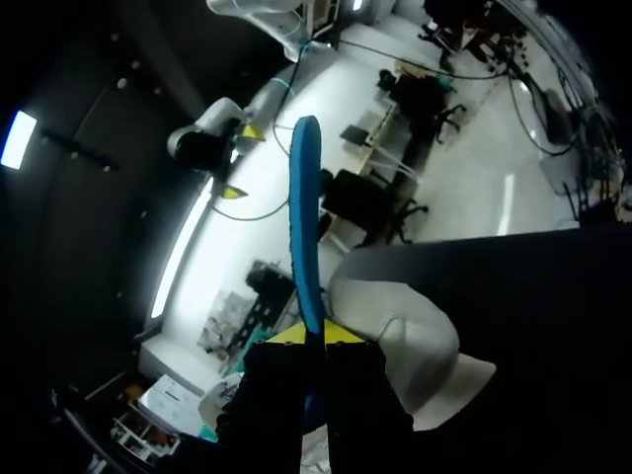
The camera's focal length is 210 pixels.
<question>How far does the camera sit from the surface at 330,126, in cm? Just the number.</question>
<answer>314.1</answer>
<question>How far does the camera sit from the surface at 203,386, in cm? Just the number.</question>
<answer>238.9</answer>
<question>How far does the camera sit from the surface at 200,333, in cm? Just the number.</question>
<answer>287.9</answer>
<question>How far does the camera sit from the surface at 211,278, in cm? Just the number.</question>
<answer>294.9</answer>
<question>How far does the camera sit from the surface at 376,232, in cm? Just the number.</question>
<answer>277.9</answer>
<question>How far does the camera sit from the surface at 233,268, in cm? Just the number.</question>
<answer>295.7</answer>
